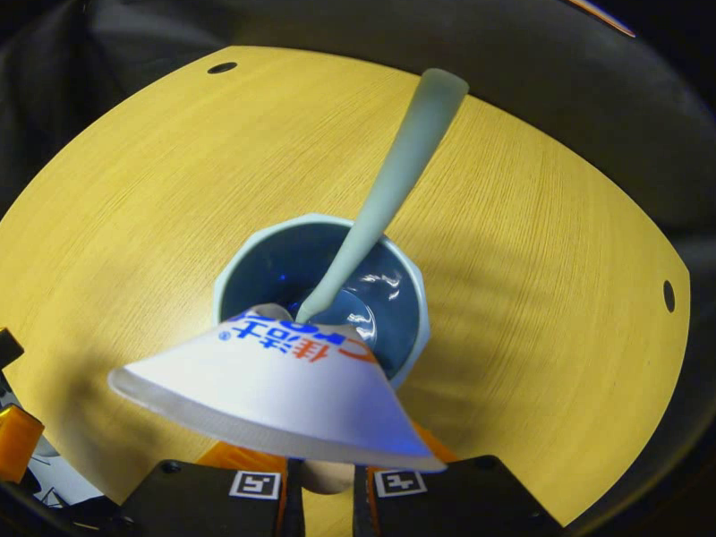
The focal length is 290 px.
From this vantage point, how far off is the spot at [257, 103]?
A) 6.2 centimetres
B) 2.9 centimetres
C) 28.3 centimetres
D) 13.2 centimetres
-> C
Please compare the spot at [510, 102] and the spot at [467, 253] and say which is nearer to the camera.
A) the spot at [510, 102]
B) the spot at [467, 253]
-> B
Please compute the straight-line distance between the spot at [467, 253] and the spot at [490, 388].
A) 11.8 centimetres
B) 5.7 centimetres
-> A
